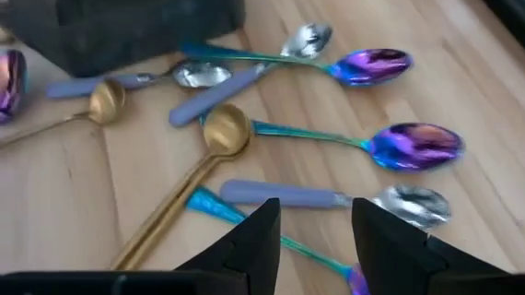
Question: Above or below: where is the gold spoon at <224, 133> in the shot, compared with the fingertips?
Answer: above

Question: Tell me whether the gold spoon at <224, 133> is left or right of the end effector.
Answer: left

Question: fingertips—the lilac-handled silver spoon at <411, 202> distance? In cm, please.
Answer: 13.8 cm

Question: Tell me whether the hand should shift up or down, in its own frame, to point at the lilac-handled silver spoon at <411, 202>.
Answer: down

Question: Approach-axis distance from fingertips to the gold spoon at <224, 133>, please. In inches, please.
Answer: 5.7 in

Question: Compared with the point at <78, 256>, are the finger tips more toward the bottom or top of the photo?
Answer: top

